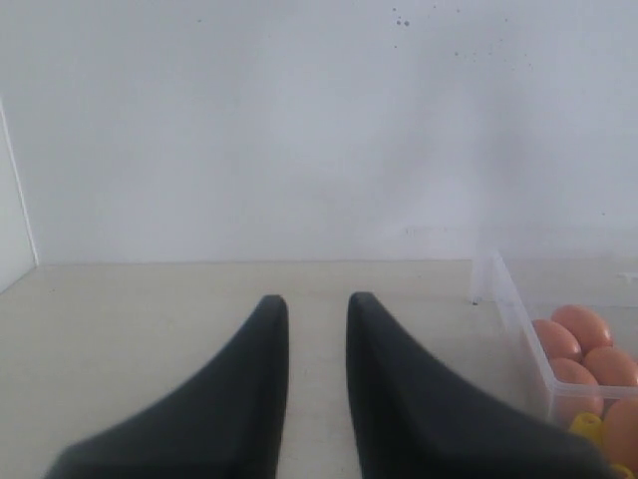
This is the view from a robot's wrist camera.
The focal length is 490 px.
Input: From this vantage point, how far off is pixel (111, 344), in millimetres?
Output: 521 millimetres
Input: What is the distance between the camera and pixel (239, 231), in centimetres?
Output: 68.3 centimetres
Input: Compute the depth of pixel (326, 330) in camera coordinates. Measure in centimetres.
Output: 53.7 centimetres
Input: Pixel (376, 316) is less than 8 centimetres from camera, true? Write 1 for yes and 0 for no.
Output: 0
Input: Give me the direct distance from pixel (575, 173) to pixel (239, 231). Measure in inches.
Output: 17.8 inches
